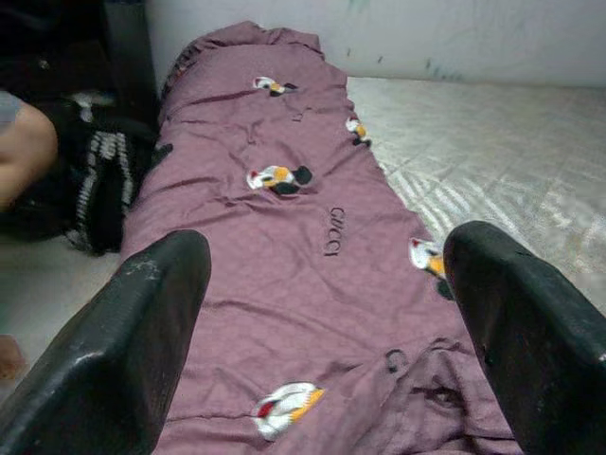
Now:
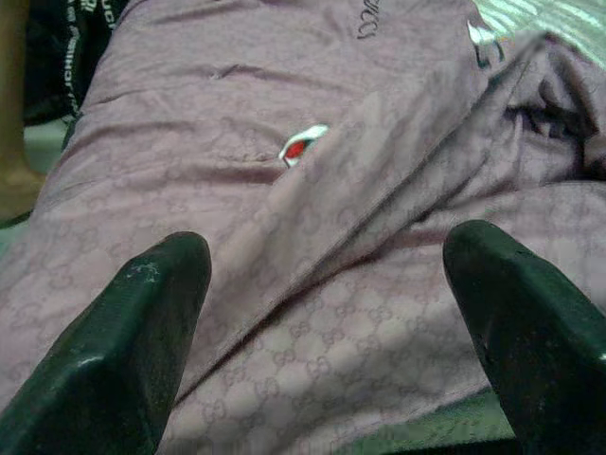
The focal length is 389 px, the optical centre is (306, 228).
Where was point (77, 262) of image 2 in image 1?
out of view
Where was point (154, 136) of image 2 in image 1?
hidden
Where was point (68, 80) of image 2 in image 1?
[81, 212]
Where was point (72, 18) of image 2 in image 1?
[92, 162]
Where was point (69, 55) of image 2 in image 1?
[85, 192]
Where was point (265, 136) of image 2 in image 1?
[245, 390]
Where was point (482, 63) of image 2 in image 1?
[391, 371]
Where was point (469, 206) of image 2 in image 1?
out of view
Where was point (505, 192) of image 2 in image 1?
out of view
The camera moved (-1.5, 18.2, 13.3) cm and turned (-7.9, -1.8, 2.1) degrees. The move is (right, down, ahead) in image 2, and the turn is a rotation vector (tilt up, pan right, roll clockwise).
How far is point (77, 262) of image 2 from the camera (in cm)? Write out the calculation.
Same point in image 1: out of view, so can't triangulate
Depth by eye: about 22.2 cm
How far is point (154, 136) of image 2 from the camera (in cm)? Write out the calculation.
Same point in image 1: hidden, so can't triangulate
Depth by eye: about 30.4 cm
